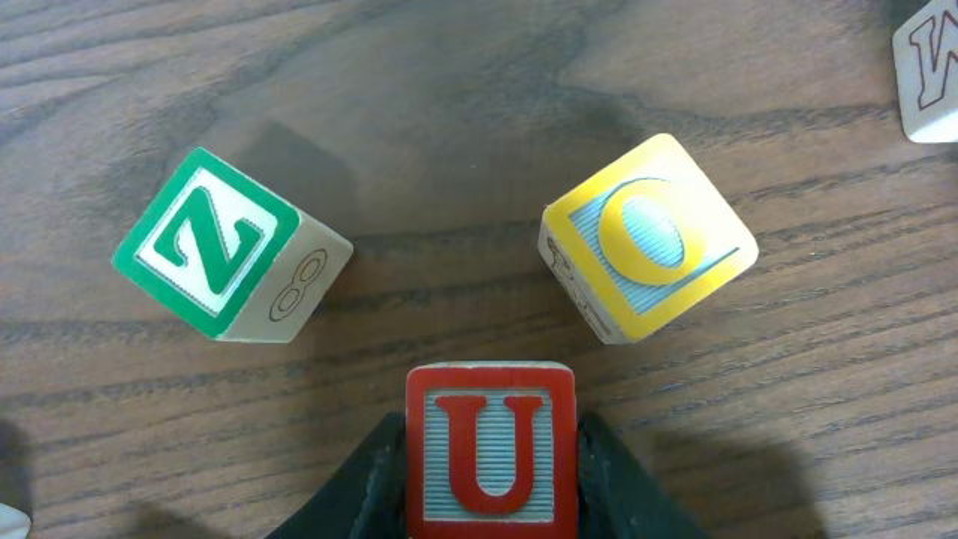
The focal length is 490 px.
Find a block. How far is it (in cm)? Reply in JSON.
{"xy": [231, 256], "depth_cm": 9.4}
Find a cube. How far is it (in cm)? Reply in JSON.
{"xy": [490, 409], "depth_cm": 8.4}
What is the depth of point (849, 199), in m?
0.115
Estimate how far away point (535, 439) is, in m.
0.083
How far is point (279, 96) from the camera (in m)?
0.132
